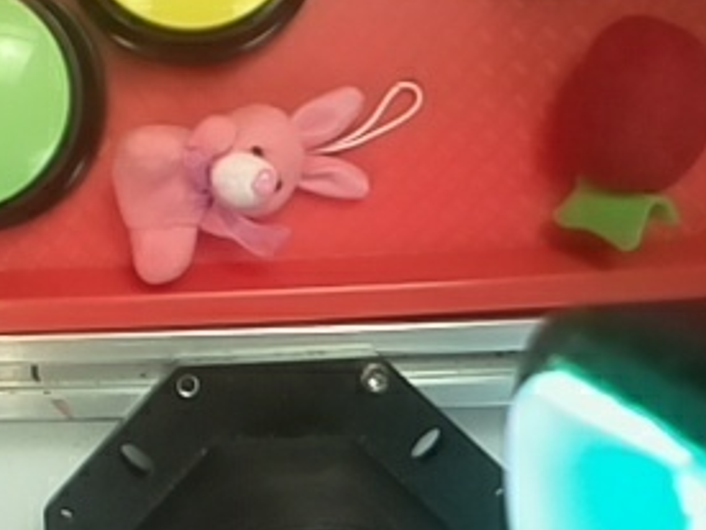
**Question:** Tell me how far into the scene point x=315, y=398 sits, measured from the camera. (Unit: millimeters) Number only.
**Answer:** 306

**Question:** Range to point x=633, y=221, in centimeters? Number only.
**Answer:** 29.7

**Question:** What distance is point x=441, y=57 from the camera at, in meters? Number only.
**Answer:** 0.314

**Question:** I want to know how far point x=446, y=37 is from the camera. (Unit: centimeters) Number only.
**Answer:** 31.4

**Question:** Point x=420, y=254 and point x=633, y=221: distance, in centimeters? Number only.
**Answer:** 7.3

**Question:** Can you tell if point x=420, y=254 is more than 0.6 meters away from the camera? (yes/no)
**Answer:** No

